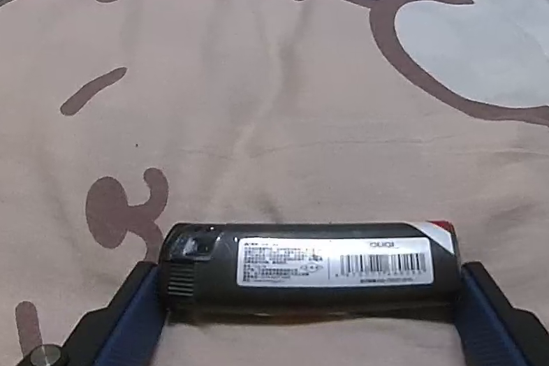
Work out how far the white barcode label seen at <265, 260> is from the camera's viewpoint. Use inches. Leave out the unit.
4
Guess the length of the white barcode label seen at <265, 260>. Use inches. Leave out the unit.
2
